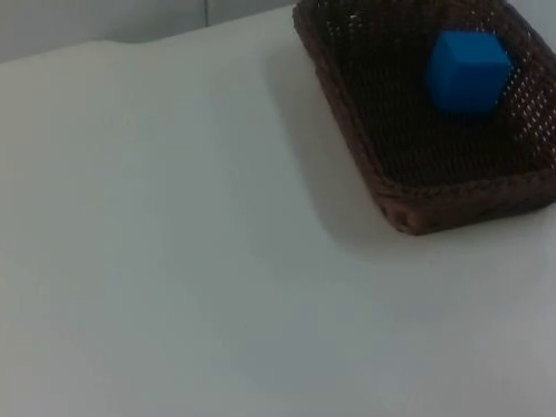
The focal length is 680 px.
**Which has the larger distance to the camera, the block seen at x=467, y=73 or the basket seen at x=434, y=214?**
The block

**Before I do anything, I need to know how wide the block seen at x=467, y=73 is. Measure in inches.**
2.7 in

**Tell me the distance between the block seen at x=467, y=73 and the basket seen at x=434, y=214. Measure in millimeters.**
162 mm

